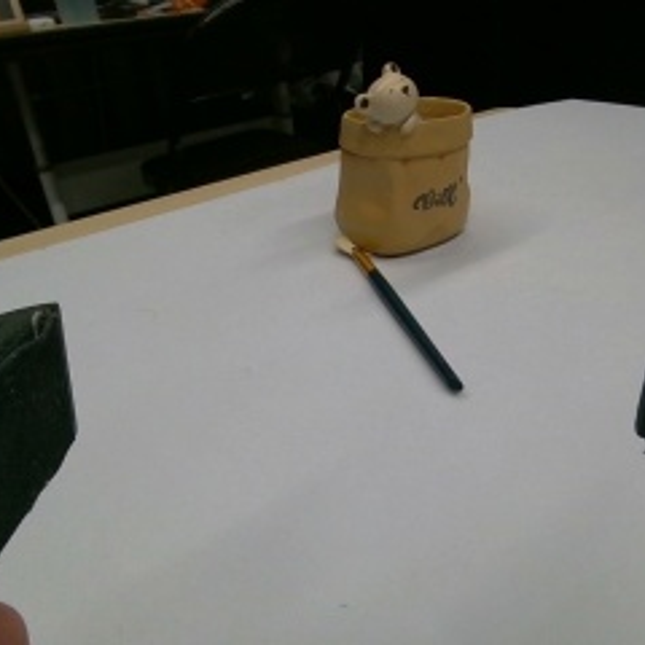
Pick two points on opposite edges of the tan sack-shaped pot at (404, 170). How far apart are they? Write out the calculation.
Real size: about 7.6 cm
Edges: (340, 173), (467, 178)
Apparent size = sqrt((467 - 340)^2 + (178 - 173)^2) = 127 px
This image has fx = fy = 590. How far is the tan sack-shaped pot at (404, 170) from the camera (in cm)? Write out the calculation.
Depth = focal length * real size / apparent size = 590 * 7.6 / 127 = 35.3 cm
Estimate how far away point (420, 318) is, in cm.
29.3
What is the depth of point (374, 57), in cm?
169.3
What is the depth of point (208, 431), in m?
0.231
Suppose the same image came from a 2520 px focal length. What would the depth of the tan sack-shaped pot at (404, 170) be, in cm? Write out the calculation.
Depth = focal length * real size / apparent size = 2520 * 7.6 / 127 = 150.8 cm
